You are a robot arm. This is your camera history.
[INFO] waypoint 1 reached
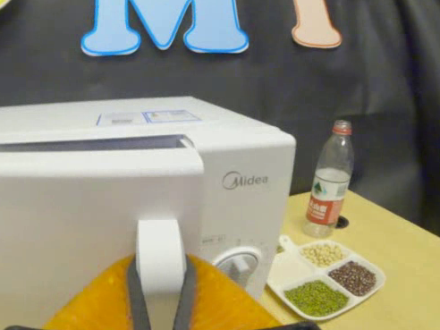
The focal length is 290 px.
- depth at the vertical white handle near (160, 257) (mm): 132
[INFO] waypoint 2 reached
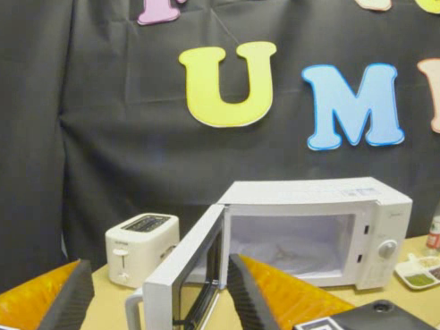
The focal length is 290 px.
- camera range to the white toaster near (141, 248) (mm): 631
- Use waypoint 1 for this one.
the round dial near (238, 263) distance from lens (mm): 222
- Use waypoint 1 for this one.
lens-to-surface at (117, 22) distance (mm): 475
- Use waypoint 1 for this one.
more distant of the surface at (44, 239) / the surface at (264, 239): surface at (264, 239)
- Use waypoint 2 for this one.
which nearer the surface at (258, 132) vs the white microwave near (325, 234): white microwave near (325, 234)
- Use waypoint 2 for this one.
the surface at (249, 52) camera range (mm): 951
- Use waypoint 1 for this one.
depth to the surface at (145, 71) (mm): 530
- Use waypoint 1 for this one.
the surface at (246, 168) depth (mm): 195
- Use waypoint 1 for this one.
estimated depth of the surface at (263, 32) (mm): 610
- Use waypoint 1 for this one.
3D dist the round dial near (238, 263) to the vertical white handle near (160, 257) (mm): 108
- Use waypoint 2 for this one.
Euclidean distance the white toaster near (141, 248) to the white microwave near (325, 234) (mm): 466
